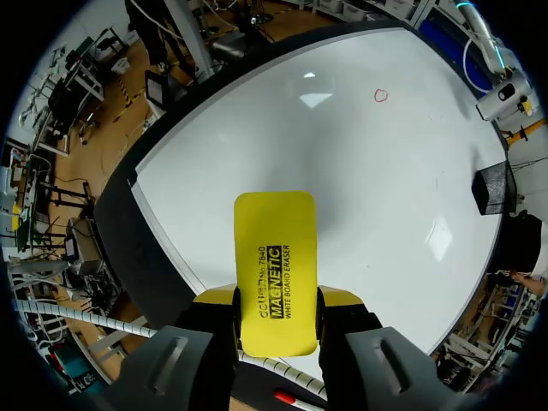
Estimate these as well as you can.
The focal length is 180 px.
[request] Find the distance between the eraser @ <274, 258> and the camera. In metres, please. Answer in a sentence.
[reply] The camera sees the eraser @ <274, 258> at a depth of 0.090 meters.
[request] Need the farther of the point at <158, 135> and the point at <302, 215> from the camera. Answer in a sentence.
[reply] Between the point at <302, 215> and the point at <158, 135>, the one that lies farther from the camera is the point at <158, 135>.
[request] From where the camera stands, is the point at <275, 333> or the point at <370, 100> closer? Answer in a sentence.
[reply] Looking at the point at <275, 333> and the point at <370, 100>, what sits nearer the lens is the point at <275, 333>.
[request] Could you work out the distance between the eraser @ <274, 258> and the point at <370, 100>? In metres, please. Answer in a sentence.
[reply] The actual distance between the eraser @ <274, 258> and the point at <370, 100> is close to 0.260 meters.
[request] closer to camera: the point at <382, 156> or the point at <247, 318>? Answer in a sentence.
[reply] In the comparison between the point at <382, 156> and the point at <247, 318>, the closer to the camera is the point at <247, 318>.
